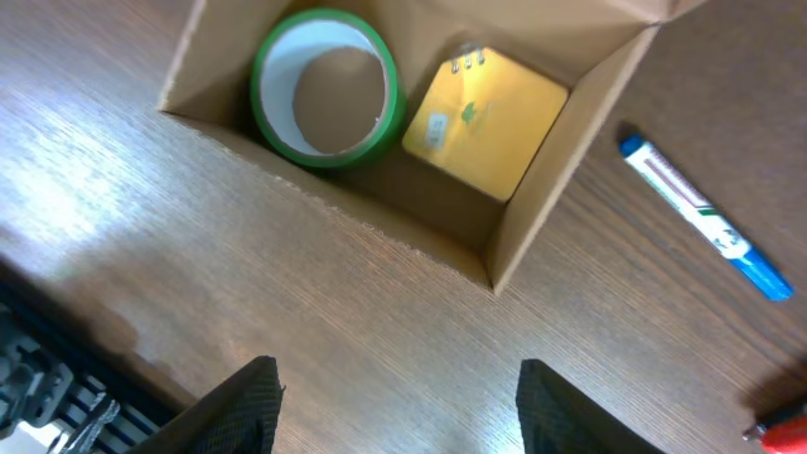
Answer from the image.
<question>A cursor meant for the notepad was placed on the green tape roll by mistake. Which direction, as seen in this photo, corrects it: left or right?</question>
<answer>right</answer>
<question>Which side of the notepad, right or left as the camera sees it, would you poke so that it slides farther from the green tape roll?</question>
<answer>left</answer>
<question>If the image is revealed gradually from the bottom up, which of the notepad or the green tape roll appears first?</question>
<answer>the notepad</answer>
<question>Calling sorted(objects, key=lambda o: o.y) on pixel coordinates with y pointing down, which is first, the green tape roll or the notepad?</question>
<answer>the green tape roll</answer>
